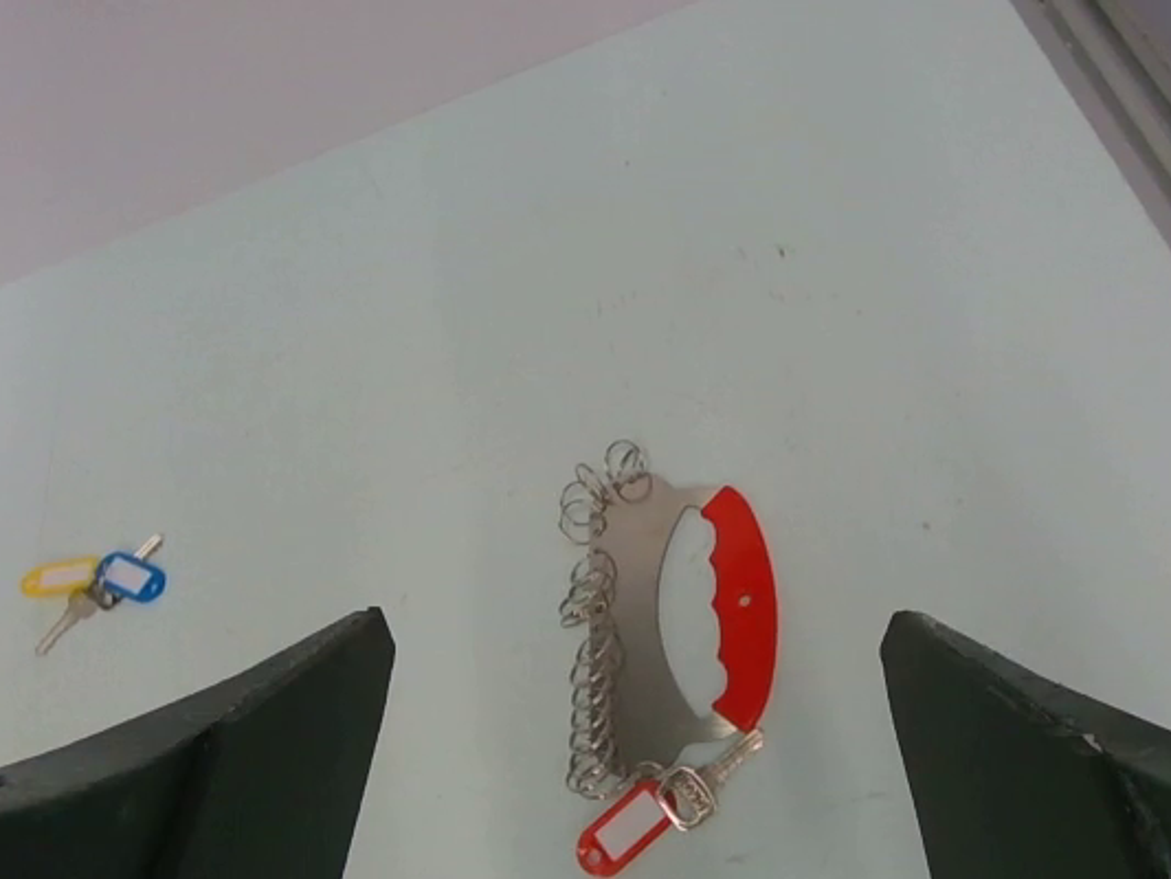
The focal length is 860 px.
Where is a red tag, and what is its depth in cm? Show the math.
Location: (636, 818)
Edge pixels: (583, 869), (657, 800)
Size in pixels = √((657 − 583)² + (869 − 800)²) = 101 px
Actual size ≈ 4.3 cm
Distance = focal length × actual size / size in pixels = 860 × 4.3 / 101 = 36.6 cm
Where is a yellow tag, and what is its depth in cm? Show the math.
Location: (64, 576)
Edge pixels: (20, 586), (96, 571)
Size in pixels = √((96 − 20)² + (586 − 571)²) = 77 px
Actual size ≈ 4.9 cm
Distance = focal length × actual size / size in pixels = 860 × 4.9 / 77 = 54.7 cm
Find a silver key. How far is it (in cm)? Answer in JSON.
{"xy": [688, 790], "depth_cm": 36.8}
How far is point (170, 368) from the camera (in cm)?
57.3
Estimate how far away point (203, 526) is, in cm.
50.8
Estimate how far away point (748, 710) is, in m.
0.374
